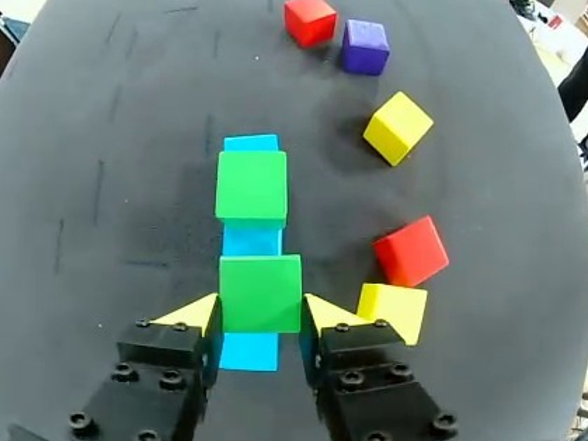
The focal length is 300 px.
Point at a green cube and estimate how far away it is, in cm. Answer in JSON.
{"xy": [261, 288], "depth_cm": 10.9}
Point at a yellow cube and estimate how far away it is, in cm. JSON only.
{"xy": [395, 129], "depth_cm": 16.0}
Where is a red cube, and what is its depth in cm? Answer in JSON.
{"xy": [410, 253], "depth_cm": 13.9}
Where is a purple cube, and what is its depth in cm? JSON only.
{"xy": [366, 49], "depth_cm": 18.4}
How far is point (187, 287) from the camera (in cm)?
17.0
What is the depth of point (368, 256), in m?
0.169
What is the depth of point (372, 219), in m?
0.176
